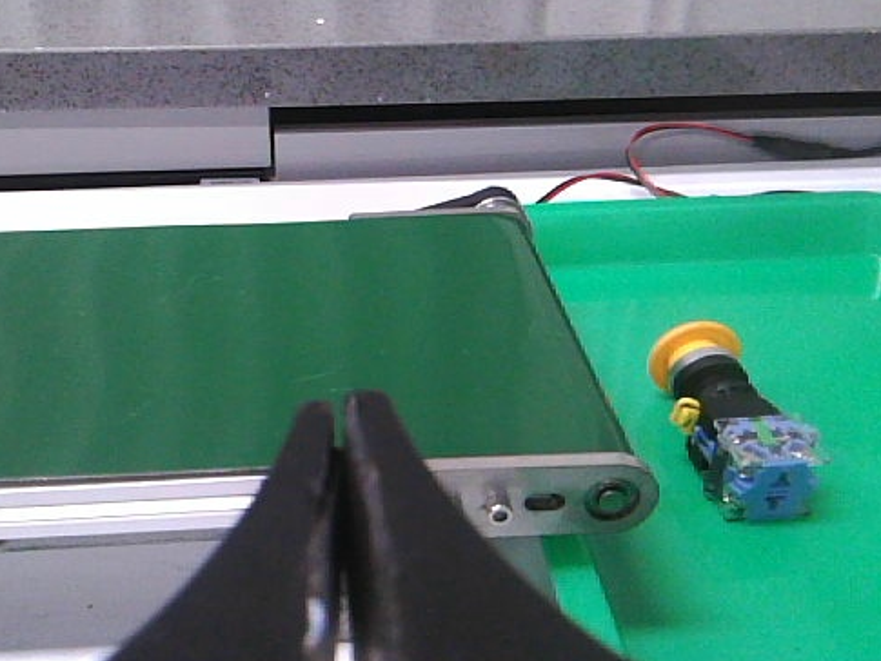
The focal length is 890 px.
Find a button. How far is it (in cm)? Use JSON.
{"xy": [725, 416], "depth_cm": 33.1}
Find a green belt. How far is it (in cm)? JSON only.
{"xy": [142, 355], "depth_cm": 30.9}
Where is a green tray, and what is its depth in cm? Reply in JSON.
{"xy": [849, 572], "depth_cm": 30.3}
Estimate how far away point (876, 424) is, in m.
0.367
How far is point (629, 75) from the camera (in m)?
0.541
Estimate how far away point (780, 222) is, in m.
0.475
